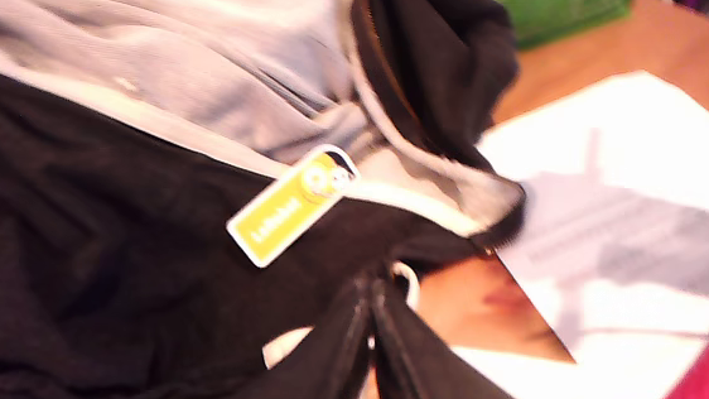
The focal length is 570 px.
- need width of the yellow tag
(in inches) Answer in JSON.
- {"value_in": 1.5}
